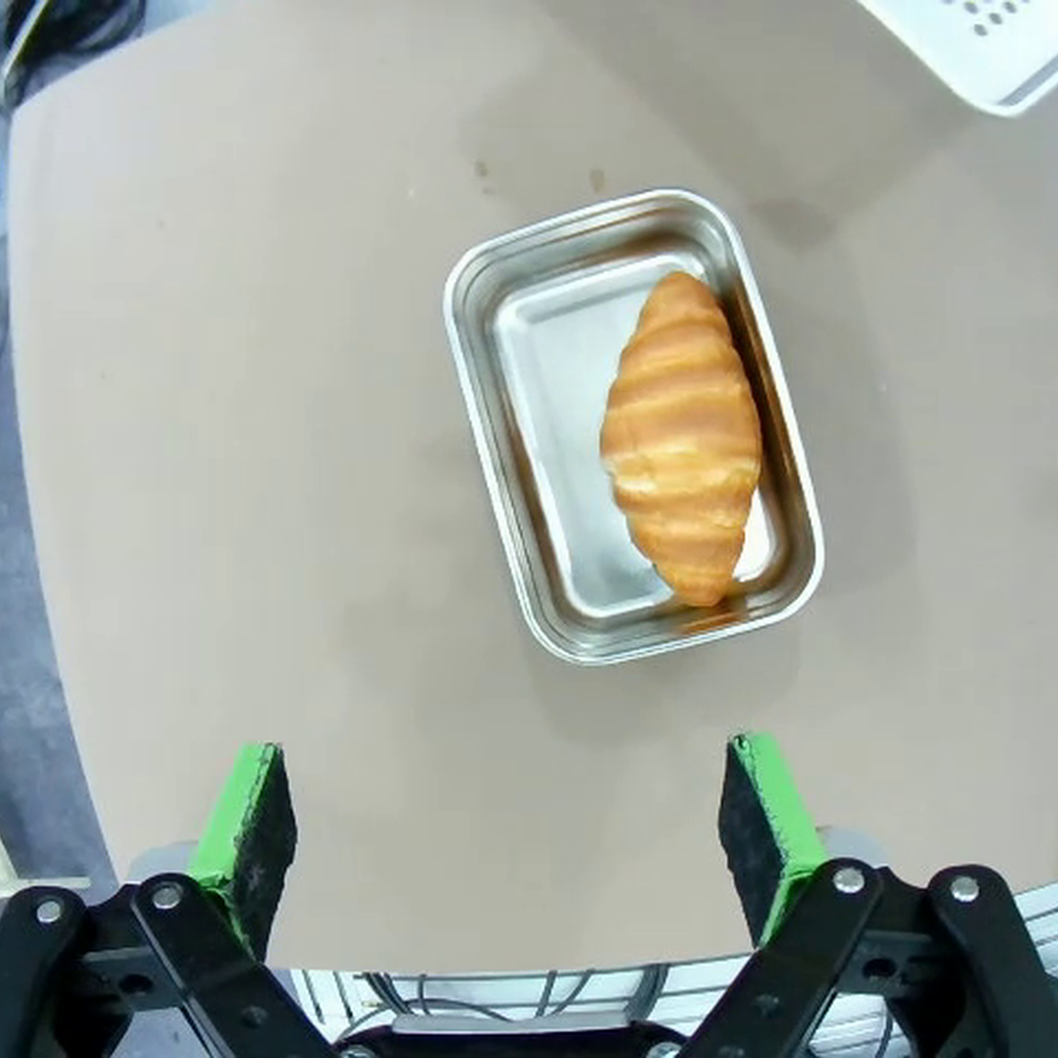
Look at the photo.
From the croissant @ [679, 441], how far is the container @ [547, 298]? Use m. 0.102m
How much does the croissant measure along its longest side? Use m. 0.145m
